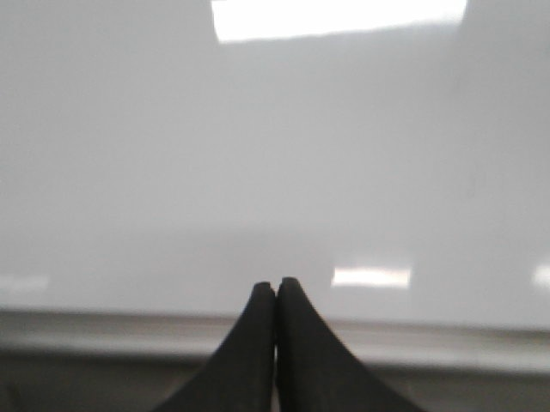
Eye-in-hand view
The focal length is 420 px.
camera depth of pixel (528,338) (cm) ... 20.2
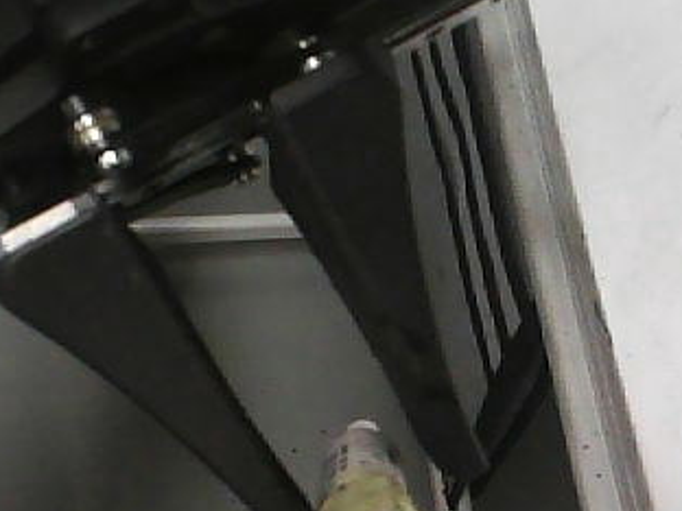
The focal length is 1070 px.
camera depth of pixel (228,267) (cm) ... 136.8
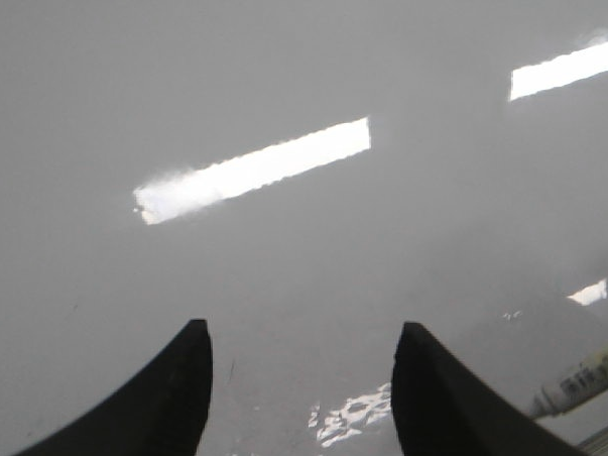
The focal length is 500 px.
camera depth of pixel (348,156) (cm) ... 39.2
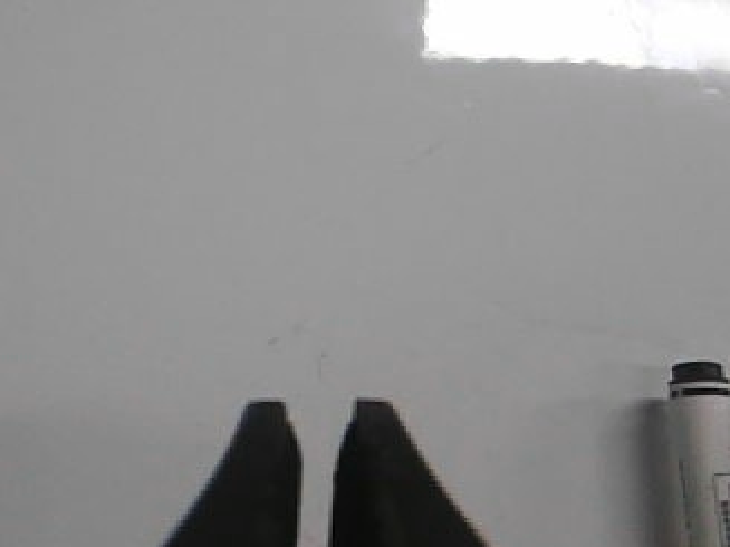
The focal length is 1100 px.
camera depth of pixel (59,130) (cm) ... 32.5
